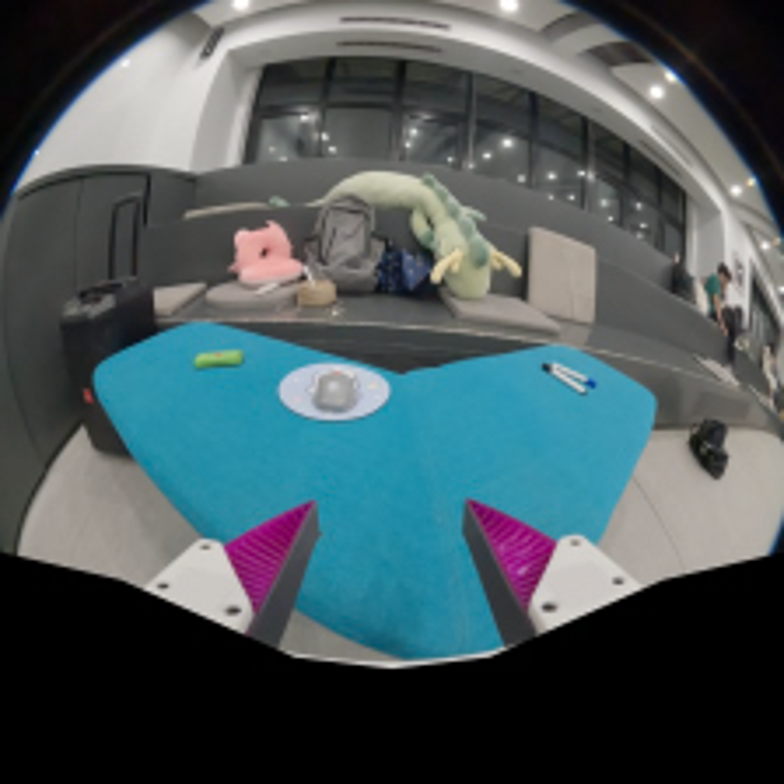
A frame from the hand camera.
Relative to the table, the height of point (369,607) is 0 mm.
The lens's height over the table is 276 mm.
